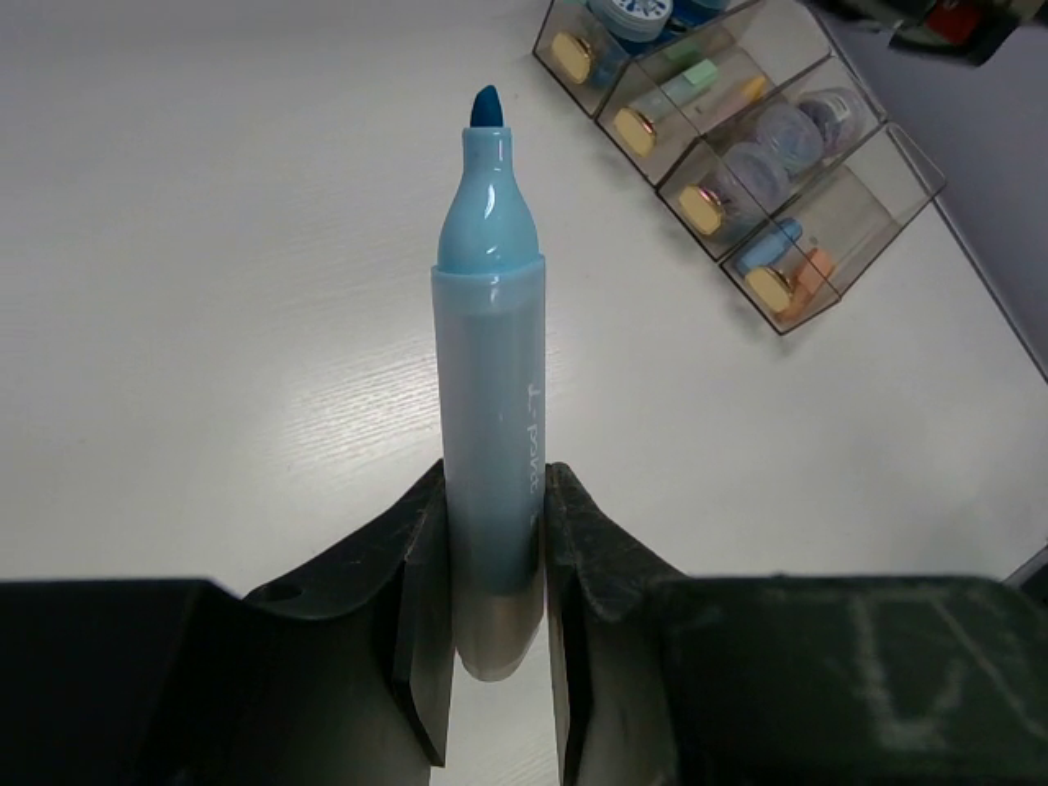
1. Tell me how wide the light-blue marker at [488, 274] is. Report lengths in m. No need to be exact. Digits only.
0.02
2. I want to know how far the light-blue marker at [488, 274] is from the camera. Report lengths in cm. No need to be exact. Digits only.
9
